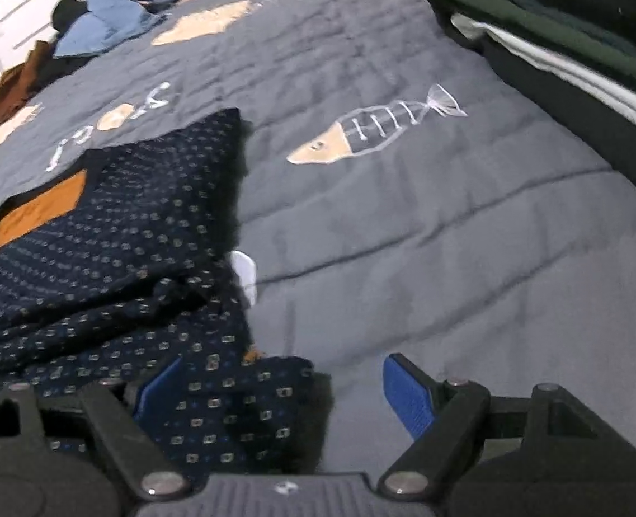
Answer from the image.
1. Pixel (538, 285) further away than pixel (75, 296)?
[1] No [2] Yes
1
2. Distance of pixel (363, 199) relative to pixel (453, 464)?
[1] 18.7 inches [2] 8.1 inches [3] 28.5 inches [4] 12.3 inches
2
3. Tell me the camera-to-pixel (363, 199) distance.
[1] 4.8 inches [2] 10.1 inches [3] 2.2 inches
2
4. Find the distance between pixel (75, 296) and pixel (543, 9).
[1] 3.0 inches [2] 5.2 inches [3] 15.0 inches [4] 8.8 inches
3
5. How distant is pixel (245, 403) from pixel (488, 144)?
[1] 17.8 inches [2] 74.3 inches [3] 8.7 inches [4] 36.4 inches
3
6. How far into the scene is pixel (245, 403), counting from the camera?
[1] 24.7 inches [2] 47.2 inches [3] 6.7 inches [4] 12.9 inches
3
